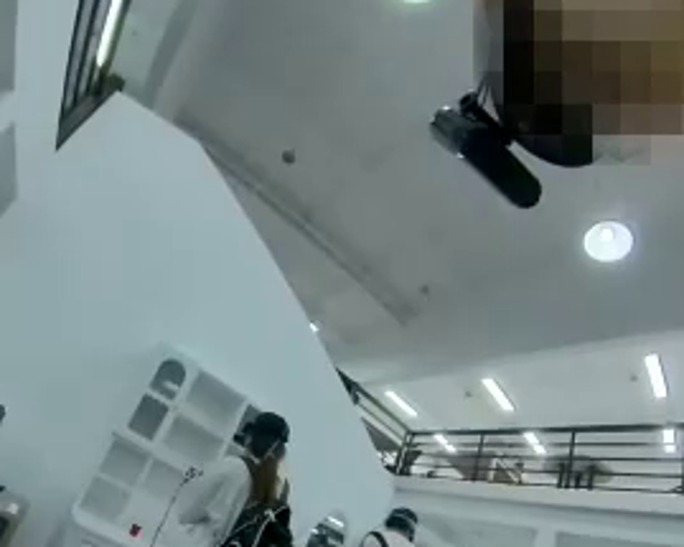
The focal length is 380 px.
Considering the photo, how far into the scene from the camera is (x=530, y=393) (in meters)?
7.04

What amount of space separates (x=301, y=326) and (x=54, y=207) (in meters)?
2.04

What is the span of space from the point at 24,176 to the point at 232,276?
1601 mm

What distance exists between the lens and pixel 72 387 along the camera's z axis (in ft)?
5.78

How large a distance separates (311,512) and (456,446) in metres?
4.26

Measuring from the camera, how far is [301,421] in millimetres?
2809

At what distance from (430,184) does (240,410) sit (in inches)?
178.10

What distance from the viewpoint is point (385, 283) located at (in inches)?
289.53

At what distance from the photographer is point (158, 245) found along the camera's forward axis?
2.54 metres

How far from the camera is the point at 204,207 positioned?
9.683 ft

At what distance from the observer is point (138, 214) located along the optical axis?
8.322ft

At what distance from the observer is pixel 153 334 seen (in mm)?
2244

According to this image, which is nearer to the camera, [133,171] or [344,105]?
[133,171]

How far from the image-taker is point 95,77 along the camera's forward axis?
2.67 m

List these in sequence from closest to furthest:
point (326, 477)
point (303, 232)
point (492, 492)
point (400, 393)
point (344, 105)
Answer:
1. point (326, 477)
2. point (492, 492)
3. point (344, 105)
4. point (303, 232)
5. point (400, 393)

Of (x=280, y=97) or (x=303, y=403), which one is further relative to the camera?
(x=280, y=97)

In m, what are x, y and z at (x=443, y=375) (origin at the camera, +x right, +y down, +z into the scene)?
(2.031, 1.863, 7.621)

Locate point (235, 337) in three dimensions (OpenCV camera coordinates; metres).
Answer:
(-0.743, 0.431, 2.667)

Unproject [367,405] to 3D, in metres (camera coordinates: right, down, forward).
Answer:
(0.488, 2.102, 6.219)

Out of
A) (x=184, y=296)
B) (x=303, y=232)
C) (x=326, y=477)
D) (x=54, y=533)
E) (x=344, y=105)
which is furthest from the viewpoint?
(x=303, y=232)

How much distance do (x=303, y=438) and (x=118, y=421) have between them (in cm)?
148.9

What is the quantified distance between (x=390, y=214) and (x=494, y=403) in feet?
13.54

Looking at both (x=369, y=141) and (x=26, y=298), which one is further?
(x=369, y=141)
